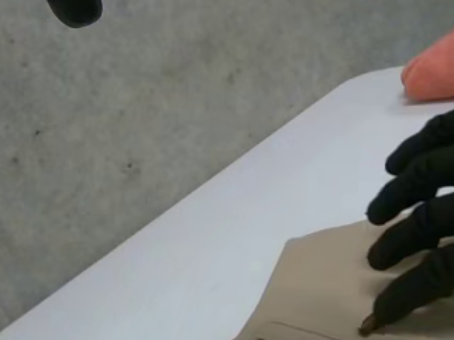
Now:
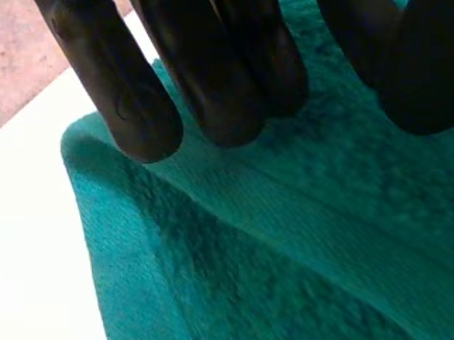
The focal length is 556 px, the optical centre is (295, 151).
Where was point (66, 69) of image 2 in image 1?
out of view
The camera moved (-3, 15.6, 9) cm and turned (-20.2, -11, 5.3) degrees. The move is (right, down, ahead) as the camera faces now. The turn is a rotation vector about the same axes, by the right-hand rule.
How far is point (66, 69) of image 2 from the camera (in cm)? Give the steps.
Same point in image 1: out of view, so can't triangulate
Depth ≈ 56.3 cm
